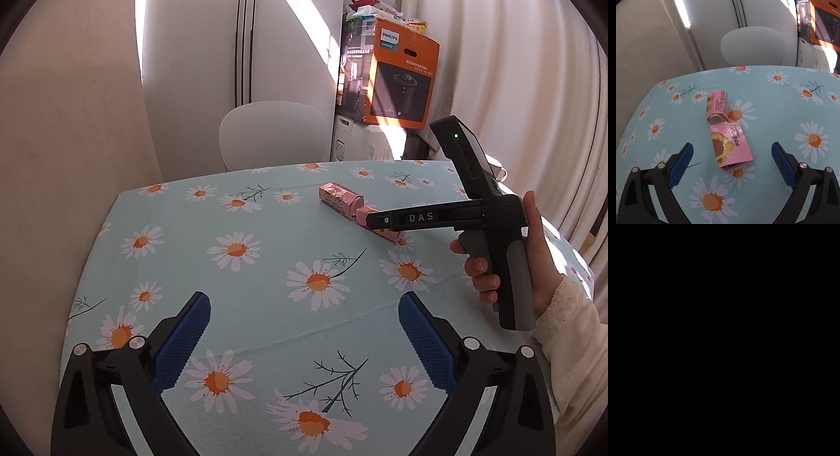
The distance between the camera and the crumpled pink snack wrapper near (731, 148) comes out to 11 cm.
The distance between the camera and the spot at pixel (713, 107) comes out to 15 cm.
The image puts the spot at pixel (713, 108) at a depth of 15 cm.
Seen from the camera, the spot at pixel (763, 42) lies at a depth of 50 cm.
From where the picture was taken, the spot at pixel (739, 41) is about 53 cm away.
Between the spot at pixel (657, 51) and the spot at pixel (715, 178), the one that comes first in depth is the spot at pixel (715, 178).
